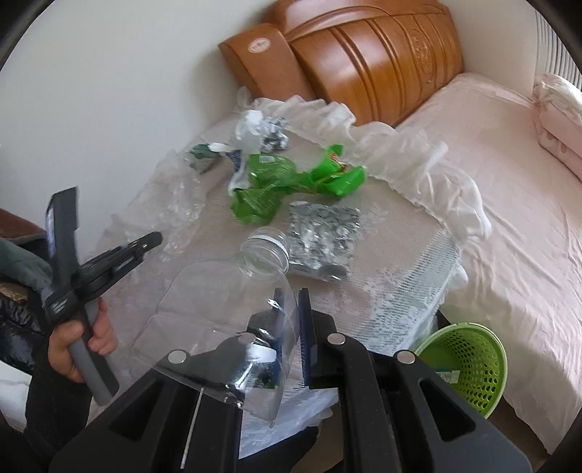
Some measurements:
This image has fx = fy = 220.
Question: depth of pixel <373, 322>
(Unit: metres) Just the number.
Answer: 0.177

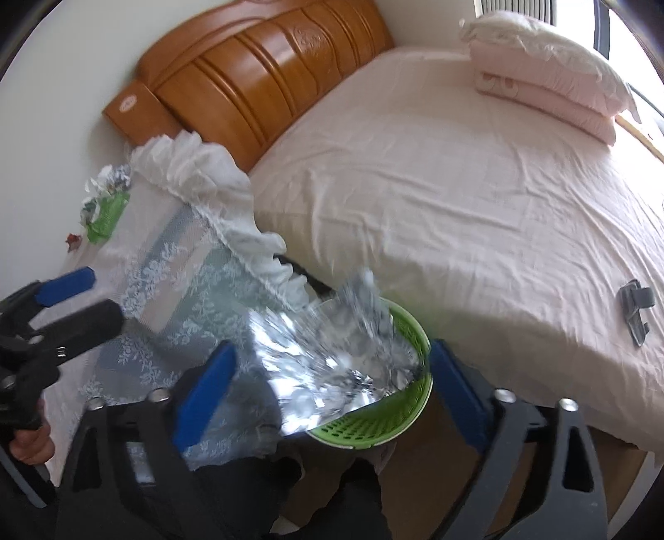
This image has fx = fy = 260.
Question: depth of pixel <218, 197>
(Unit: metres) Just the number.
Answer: 0.294

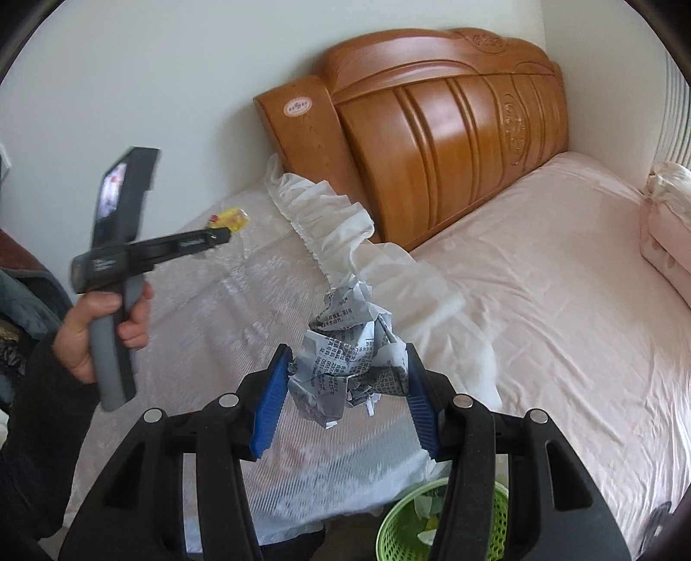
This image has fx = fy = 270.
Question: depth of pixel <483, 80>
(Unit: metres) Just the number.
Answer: 0.545

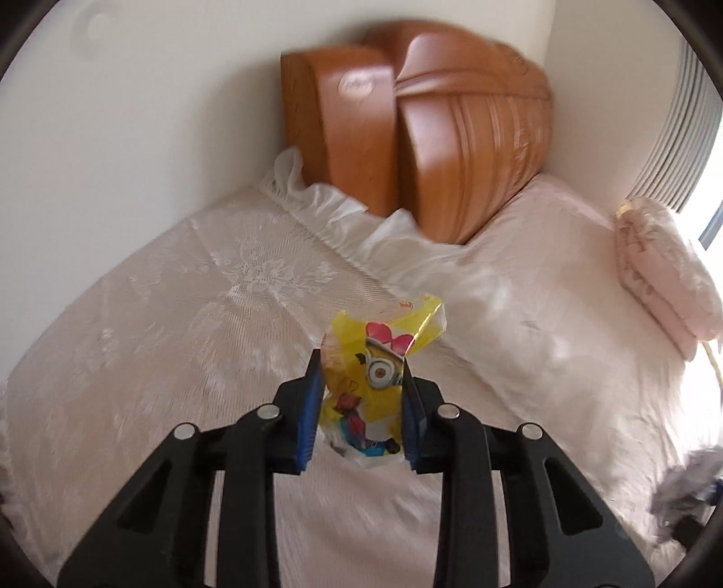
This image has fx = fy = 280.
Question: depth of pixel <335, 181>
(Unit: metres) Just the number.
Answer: 0.339

